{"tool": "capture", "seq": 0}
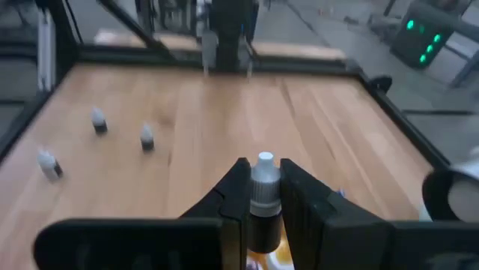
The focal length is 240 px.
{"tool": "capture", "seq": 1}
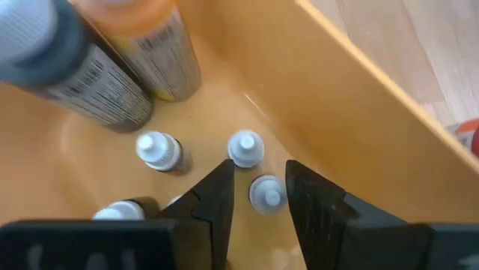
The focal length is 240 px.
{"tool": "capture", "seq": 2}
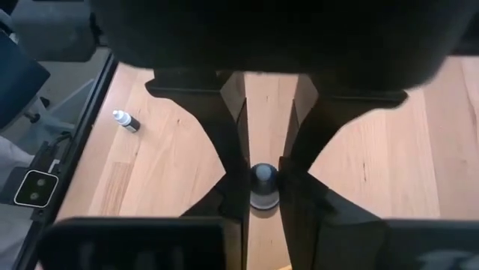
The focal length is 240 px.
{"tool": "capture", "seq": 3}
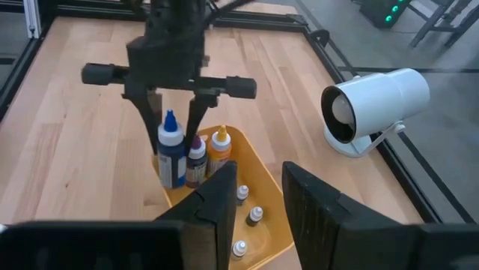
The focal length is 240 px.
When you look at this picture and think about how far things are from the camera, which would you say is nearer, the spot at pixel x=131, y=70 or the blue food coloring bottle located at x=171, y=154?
the spot at pixel x=131, y=70
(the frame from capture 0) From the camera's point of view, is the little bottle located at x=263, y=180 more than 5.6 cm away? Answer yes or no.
yes
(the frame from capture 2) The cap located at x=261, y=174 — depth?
10.2 cm
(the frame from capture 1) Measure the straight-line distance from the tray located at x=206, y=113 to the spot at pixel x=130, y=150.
5.2 cm
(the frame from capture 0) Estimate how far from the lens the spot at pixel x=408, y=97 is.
231.4 cm
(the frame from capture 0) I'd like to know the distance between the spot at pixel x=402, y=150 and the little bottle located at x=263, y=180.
49.5 cm
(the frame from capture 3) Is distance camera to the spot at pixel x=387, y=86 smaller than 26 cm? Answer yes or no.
no
